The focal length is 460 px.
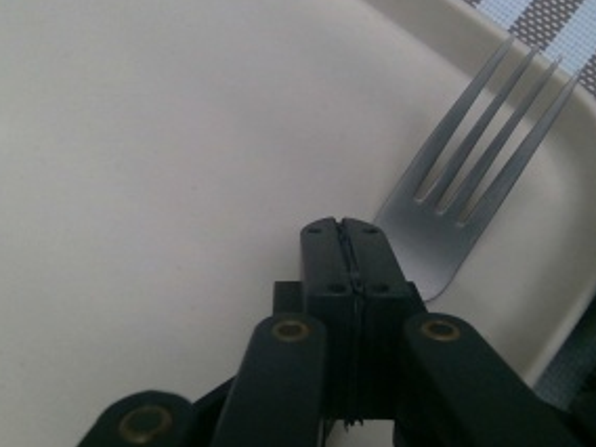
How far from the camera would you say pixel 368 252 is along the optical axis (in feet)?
0.277

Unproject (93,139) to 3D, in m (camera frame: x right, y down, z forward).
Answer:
(-0.054, -0.022, 0.120)

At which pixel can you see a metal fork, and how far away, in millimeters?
(464, 202), 116 millimeters

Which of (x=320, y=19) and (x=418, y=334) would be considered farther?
(x=320, y=19)

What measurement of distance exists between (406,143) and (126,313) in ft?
0.272

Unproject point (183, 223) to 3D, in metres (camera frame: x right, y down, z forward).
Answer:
(-0.029, 0.000, 0.116)

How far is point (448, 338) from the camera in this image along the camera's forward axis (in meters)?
0.066

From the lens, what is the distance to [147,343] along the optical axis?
110mm

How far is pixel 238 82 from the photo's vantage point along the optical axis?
4.84 inches

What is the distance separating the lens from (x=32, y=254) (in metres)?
0.114

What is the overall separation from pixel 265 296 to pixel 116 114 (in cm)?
6.2

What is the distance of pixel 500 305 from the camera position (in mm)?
112

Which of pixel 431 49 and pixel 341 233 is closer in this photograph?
pixel 341 233

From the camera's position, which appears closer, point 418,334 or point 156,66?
point 418,334

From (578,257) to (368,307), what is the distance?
0.220 ft

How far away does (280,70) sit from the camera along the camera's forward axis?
12.4 cm

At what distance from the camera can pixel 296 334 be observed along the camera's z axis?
6.9 cm

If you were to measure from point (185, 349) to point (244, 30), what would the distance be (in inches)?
3.38
